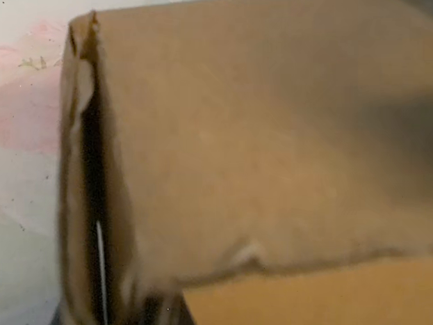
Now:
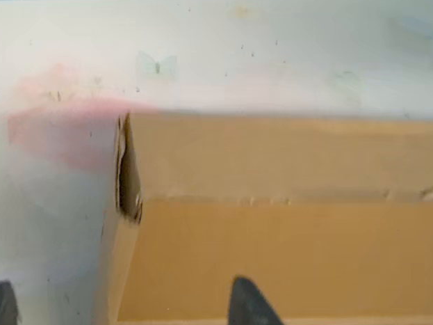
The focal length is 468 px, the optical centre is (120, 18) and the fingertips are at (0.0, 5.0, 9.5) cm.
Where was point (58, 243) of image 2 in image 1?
[46, 281]
